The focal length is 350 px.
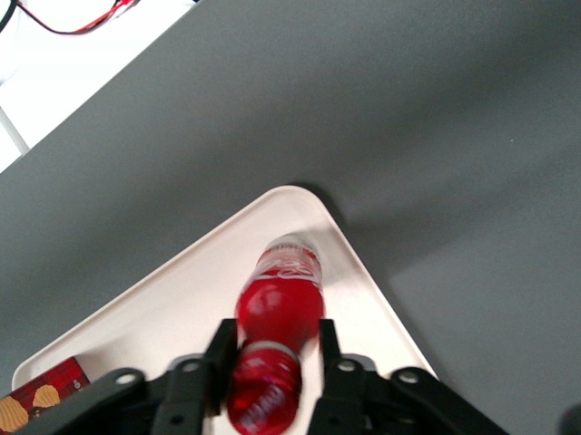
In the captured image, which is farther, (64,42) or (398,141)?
(64,42)

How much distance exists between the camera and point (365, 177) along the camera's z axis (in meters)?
0.28

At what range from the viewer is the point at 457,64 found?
267 mm

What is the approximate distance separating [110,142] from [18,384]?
0.27m

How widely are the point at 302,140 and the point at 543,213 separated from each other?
196 millimetres

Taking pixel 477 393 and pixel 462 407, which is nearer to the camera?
pixel 462 407

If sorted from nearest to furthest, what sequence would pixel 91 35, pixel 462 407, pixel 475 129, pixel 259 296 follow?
pixel 462 407 → pixel 259 296 → pixel 475 129 → pixel 91 35

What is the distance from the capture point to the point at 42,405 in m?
0.29

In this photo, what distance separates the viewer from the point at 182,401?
9.1 centimetres

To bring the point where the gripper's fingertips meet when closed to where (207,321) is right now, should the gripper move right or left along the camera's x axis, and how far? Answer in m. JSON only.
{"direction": "left", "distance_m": 0.069}

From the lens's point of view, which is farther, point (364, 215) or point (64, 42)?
point (64, 42)

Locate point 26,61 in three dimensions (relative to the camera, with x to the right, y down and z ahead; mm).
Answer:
(-248, -146, 321)

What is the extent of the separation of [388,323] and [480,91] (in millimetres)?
198

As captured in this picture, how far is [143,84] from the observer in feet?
1.00

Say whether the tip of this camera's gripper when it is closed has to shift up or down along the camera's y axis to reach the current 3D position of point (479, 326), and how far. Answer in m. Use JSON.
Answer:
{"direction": "down", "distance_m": 0.035}

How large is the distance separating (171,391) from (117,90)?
0.969 feet

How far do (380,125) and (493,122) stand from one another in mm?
85

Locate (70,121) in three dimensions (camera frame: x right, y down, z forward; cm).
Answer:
(-20.6, -8.9, 31.9)

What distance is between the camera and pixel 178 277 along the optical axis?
0.32m

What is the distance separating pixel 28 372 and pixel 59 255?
130 mm

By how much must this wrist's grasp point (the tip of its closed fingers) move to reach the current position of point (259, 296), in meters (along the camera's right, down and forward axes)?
(-0.006, -0.017, 0.005)

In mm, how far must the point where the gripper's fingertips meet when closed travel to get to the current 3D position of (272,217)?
152

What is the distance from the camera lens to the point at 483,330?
28.2 centimetres

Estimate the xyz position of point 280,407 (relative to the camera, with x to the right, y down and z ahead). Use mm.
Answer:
(-4, 61, 112)

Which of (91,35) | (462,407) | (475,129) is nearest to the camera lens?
(462,407)

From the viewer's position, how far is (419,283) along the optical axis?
28.6 centimetres

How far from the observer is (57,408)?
93 millimetres
